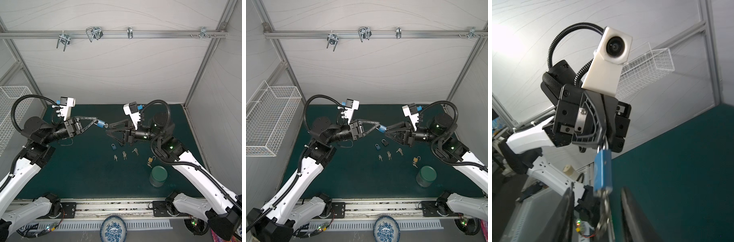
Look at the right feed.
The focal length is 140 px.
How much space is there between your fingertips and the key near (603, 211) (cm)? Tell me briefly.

The gap from the gripper tips to the key near (603, 211) is around 1.2 centimetres.

